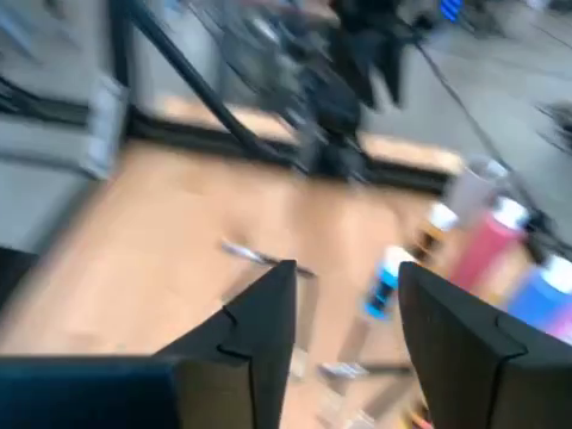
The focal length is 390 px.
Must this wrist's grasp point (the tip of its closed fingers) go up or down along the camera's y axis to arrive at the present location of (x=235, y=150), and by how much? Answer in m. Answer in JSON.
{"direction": "up", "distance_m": 0.132}

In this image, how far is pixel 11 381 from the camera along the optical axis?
36mm

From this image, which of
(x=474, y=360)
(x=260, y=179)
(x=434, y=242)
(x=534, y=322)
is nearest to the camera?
(x=474, y=360)

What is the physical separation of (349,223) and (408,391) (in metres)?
0.277

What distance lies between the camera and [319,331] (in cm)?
46.9

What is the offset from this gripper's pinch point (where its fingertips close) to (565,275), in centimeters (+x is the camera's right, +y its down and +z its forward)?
(27.1, 4.6, 27.0)

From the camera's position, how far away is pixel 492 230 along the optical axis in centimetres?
46.5

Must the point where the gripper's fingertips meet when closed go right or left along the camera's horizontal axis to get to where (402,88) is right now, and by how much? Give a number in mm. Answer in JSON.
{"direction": "right", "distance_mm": 110}

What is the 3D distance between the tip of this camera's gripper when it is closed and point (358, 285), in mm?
441

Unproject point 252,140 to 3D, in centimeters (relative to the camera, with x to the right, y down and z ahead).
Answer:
(-5.9, -13.3, 69.7)

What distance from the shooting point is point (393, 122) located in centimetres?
284.8

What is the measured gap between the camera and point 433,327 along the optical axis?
8.0cm

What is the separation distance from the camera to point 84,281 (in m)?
0.471

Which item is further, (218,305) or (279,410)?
(218,305)

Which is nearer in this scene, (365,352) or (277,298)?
(277,298)

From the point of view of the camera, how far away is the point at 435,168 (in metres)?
0.783

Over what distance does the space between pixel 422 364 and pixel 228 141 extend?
0.668 meters

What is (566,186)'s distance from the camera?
8.628 ft

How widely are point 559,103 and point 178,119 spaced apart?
4432 millimetres

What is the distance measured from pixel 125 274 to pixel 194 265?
0.269ft

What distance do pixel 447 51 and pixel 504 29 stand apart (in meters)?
1.204

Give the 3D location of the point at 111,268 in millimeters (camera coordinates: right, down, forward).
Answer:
(-213, 66, 491)

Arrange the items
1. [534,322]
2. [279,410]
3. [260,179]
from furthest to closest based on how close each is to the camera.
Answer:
[260,179]
[534,322]
[279,410]

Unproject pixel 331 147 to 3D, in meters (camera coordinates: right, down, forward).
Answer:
(0.083, -0.121, 0.690)

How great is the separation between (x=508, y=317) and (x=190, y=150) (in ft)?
2.248

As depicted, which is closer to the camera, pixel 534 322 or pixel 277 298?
pixel 277 298

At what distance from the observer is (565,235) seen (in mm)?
2166
